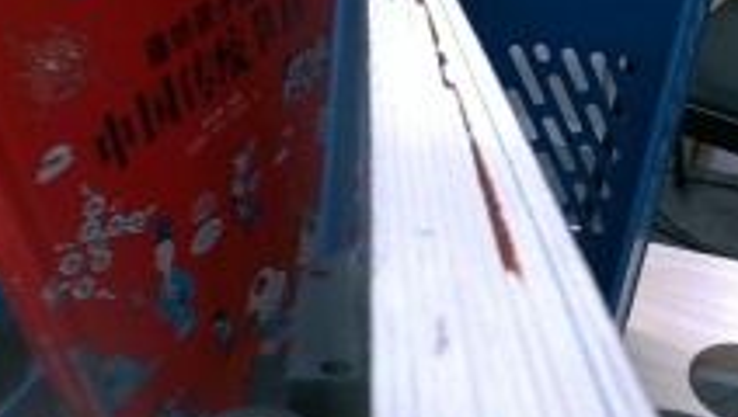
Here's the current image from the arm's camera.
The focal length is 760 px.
front-most of pixel (8, 342), pixel (308, 380): Pixel (308, 380)
line length pixel (308, 380) to pixel (81, 265): 16 centimetres
pixel (81, 265) z-depth: 22 centimetres
farthest of pixel (127, 238) and pixel (652, 5): Pixel (652, 5)
distance between pixel (652, 5) and pixel (8, 342): 28 centimetres
range to pixel (224, 126): 26 centimetres
point-to-point distance pixel (224, 126)–pixel (127, 238): 5 centimetres
depth of pixel (19, 130): 19 centimetres
